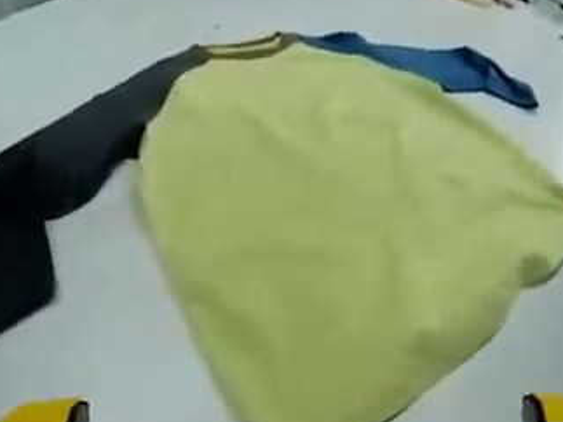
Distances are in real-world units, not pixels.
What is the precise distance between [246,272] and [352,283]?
63 mm

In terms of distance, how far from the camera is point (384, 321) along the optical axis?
0.641ft

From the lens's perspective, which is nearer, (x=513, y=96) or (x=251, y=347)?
(x=251, y=347)

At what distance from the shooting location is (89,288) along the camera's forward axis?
20.2 centimetres

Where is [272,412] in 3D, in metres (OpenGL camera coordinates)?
(-0.005, -0.096, -0.159)

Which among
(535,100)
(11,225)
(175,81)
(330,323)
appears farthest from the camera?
(535,100)

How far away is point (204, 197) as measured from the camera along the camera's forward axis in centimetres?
25.2

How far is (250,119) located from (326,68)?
0.143m

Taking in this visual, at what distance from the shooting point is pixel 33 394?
15.2cm

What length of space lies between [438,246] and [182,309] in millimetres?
170

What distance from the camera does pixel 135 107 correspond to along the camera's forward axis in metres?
0.326

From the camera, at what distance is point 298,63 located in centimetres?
40.7

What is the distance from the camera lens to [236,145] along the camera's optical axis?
0.293 m

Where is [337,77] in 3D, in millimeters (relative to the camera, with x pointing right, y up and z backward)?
(60, 149, -390)

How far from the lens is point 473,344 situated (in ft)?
0.619

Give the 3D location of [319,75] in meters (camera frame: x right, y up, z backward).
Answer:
(0.041, 0.150, -0.389)

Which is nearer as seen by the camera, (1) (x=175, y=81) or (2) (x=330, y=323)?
(2) (x=330, y=323)

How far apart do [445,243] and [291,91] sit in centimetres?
21.3

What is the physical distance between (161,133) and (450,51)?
460 millimetres

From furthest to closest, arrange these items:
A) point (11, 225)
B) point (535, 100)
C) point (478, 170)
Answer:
point (535, 100) → point (478, 170) → point (11, 225)

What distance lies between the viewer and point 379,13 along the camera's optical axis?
24.70 inches

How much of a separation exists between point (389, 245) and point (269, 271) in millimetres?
81

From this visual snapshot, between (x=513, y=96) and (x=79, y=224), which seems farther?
(x=513, y=96)
